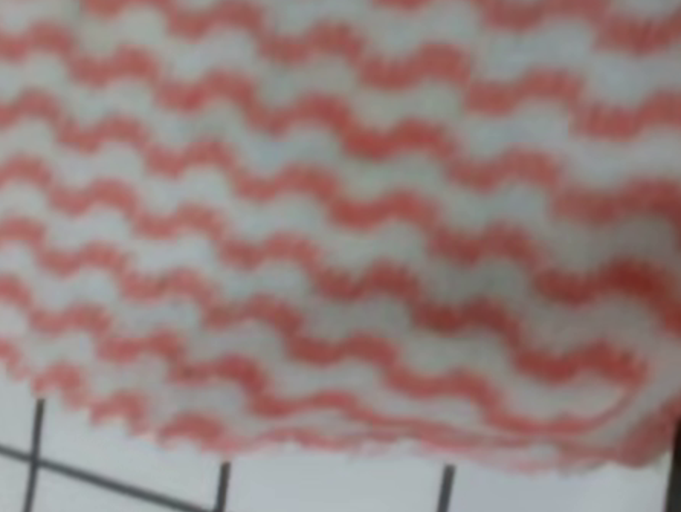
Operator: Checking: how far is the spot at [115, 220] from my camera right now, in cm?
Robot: 18.7
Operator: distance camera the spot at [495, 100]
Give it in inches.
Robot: 6.2
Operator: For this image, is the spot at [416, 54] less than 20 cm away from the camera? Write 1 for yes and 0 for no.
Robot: 1
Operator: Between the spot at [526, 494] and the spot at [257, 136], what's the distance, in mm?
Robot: 94
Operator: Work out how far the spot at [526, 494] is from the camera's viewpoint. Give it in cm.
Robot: 19.8
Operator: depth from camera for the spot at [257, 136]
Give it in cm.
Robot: 17.5
